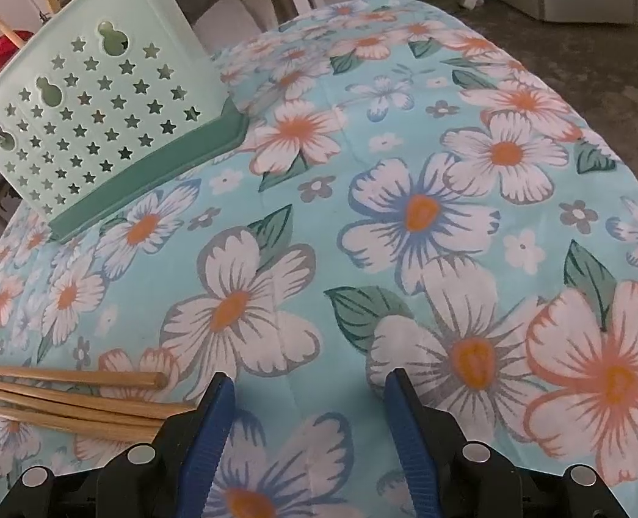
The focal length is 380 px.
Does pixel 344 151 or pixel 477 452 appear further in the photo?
pixel 344 151

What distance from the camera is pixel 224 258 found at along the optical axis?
158 millimetres

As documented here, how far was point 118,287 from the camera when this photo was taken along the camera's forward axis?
0.563ft

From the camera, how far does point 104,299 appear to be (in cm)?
17.2

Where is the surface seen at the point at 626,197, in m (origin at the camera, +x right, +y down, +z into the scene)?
(0.137, -0.031, 0.124)

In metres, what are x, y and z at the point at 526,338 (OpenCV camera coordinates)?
(0.067, 0.024, 0.105)

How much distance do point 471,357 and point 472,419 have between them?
2.0cm

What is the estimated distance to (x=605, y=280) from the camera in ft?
0.35

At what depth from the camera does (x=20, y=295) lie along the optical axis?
0.749 ft

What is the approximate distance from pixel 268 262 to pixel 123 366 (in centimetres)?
7.9

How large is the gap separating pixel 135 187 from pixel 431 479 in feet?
0.78

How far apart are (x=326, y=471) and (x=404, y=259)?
0.08 meters

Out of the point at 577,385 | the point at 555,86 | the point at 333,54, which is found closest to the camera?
the point at 577,385

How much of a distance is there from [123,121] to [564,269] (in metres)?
0.25

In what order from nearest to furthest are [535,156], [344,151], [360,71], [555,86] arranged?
[535,156] < [344,151] < [360,71] < [555,86]

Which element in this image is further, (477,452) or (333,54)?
(333,54)

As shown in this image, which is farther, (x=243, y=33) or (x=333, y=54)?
(x=243, y=33)

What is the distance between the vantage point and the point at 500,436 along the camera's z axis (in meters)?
0.09

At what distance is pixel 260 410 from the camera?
112 mm

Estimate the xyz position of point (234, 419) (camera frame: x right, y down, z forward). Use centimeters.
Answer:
(-2.8, 5.2, 11.3)

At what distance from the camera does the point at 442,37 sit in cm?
25.5

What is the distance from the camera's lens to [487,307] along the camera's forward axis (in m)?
0.12

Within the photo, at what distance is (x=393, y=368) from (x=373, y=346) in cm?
1.0
